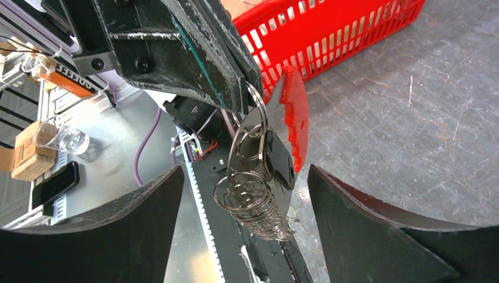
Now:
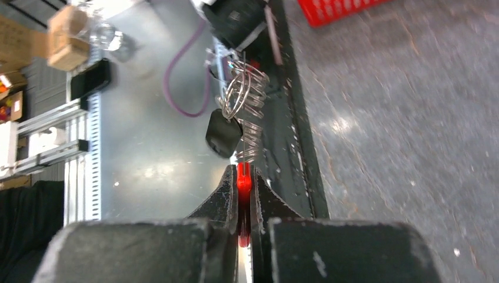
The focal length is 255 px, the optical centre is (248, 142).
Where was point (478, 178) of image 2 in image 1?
[417, 201]
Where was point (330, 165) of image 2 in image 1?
[297, 218]
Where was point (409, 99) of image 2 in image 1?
[345, 149]
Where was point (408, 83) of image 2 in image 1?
[340, 136]
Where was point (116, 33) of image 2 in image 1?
[84, 137]
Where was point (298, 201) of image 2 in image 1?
[276, 261]
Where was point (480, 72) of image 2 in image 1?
[388, 120]
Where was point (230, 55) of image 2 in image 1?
[193, 139]
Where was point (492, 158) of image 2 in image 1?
[420, 183]
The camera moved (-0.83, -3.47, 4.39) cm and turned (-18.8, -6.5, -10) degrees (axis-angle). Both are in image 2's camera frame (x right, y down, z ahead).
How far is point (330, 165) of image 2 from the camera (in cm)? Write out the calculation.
Match in image 1: (297, 218)
Lens distortion: small
Corrected for the turn = (297, 218) rotated by (18.8, 6.5, 10) degrees = (318, 143)
Parallax in y = 143 - 165 = -22 px
Pixels from centre = 143 - 142 = 1 px
Depth = (focal length * move down - pixels from centre * move ahead) / parallax = (255 * (-3.47) - 1 * 4.39) / (-22) = (-884.85 - 4.39) / (-22) = -889.24 / (-22) = 40.4 cm
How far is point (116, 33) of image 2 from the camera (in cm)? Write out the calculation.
Match in image 1: (84, 137)
Lens distortion: small
Corrected for the turn = (84, 137) rotated by (18.8, 6.5, 10) degrees = (122, 26)
Parallax in y = 26 - 33 = -7 px, too small to triangulate
Estimated depth ~ 62.9 cm
